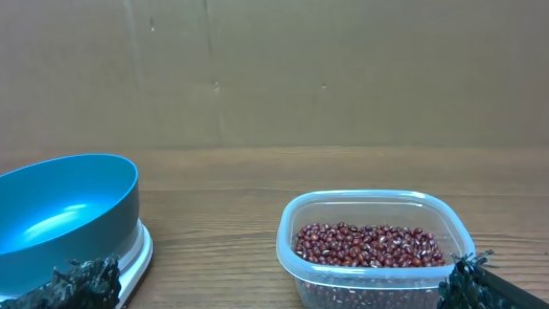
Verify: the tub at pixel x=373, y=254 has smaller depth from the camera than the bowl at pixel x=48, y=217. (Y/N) Y
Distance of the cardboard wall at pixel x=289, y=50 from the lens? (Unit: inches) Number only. 22.6
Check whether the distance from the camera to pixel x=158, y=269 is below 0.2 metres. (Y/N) N
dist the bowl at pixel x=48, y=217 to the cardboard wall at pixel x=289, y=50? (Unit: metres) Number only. 0.415
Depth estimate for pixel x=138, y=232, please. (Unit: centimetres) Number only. 36.5
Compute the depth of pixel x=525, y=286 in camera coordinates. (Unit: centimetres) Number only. 30.9
